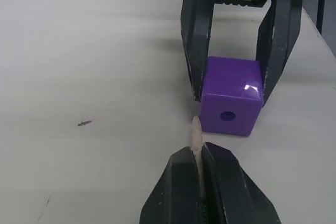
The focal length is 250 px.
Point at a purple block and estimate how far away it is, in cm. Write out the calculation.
Position in the image: (230, 95)
Endpoints: (202, 93), (262, 99)
Size in the image = √((262 − 202)² + (99 − 93)²) = 60 px
Real size ≈ 2.8 cm
Depth = focal length × real size / size in the image = 250 × 2.8 / 60 = 11.7 cm
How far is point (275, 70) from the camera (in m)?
0.119
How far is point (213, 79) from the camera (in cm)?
12.0
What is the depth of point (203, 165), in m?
0.089
